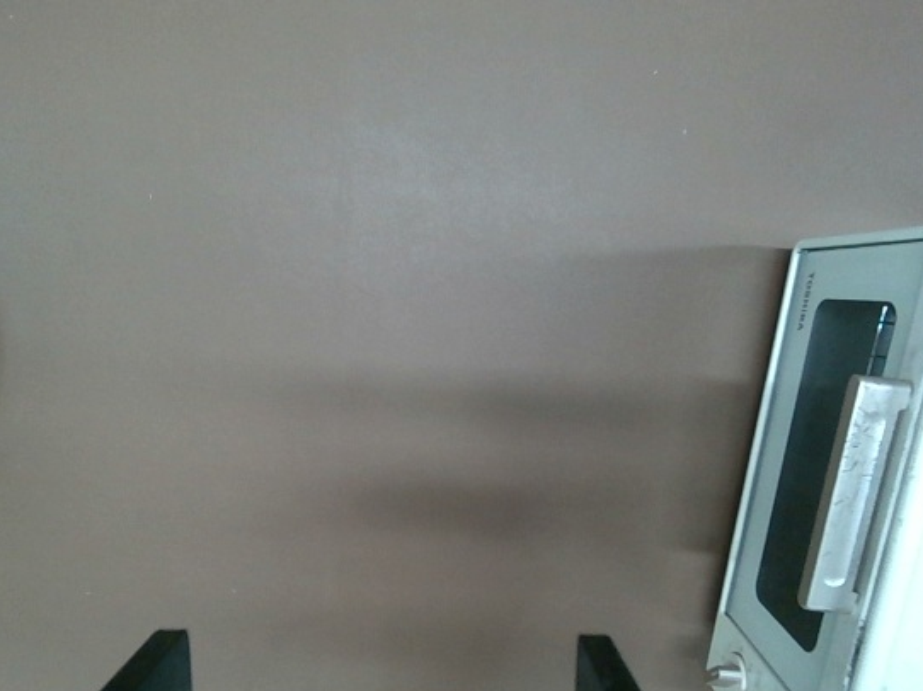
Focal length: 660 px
Left or right of the gripper: the knob located at (722,674)?
Answer: Right.
how much further does the gripper need to advance to be level with the knob located at (722,674)
Answer: 32cm.
Vertical offset of the knob located at (722,674) w.r.t. gripper axis, tool frame.
Answer: 19cm down.
